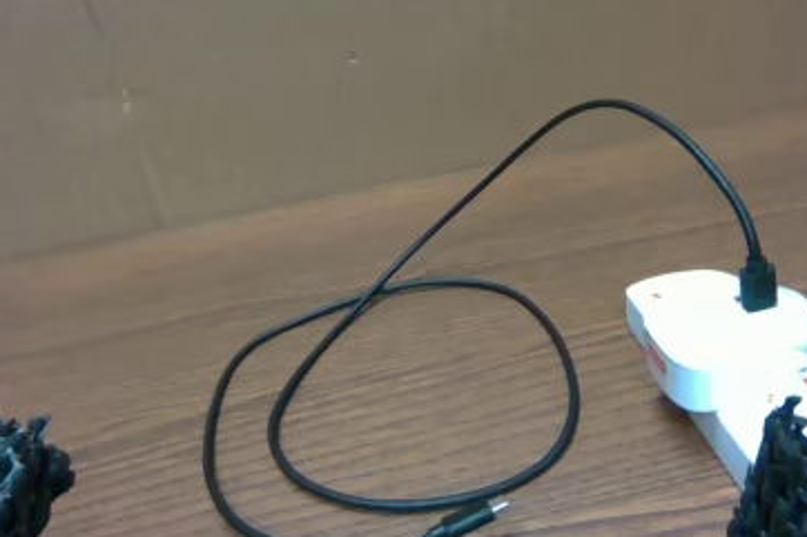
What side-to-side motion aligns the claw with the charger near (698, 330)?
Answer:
12.8 centimetres right
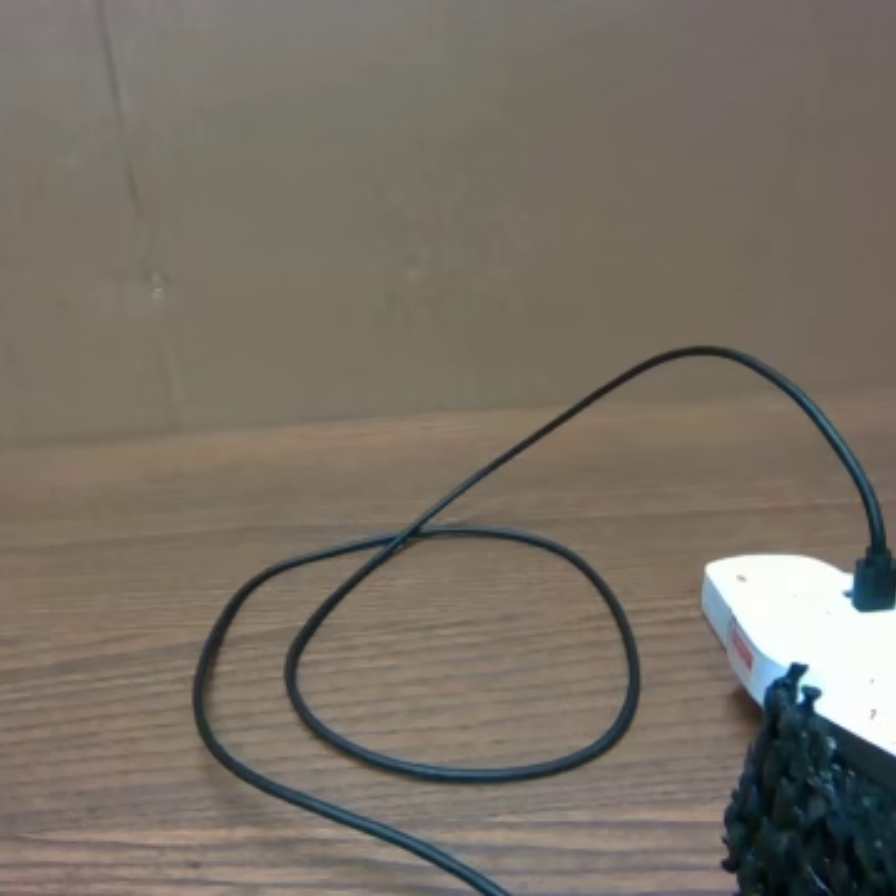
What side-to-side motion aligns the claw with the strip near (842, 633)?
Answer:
17.2 centimetres right
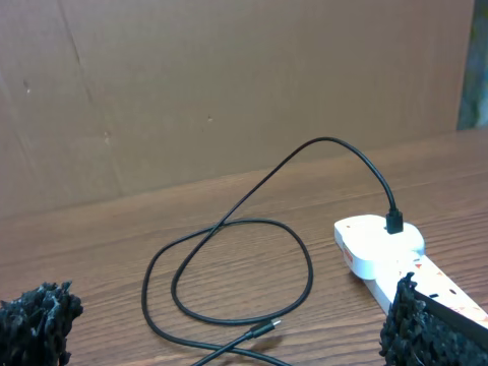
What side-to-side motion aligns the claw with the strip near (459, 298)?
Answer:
18.5 centimetres right
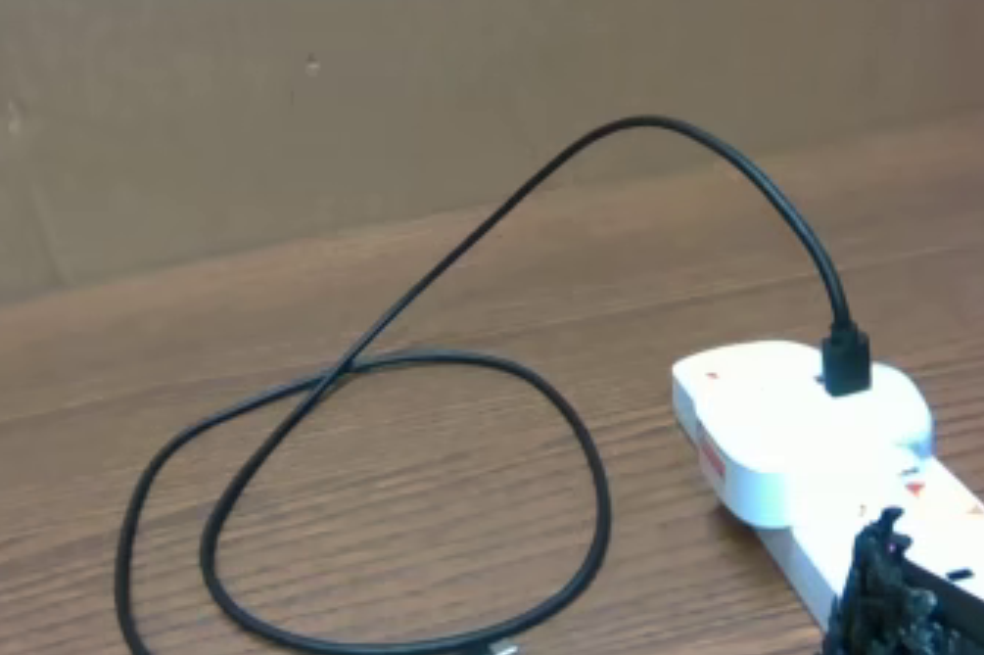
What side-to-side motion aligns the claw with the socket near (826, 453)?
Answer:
13.8 centimetres right
